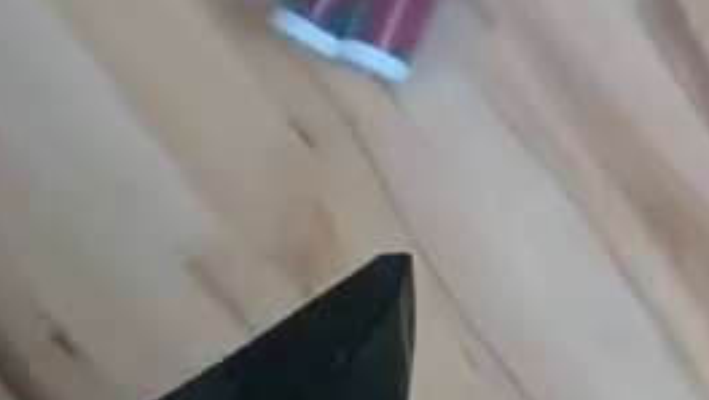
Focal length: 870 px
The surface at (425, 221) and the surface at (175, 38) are 11.7 centimeters apart.
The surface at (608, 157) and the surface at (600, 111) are 1.9 centimeters apart.
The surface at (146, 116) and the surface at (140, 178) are 2.3 centimeters apart.
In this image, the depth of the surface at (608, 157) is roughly 33.8 centimeters.
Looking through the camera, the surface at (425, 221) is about 34.3 centimeters away.
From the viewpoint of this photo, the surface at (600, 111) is 33.5 centimeters away.
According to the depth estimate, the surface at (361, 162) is 34.1 centimeters from the camera.
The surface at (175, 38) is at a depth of 33.8 centimeters.
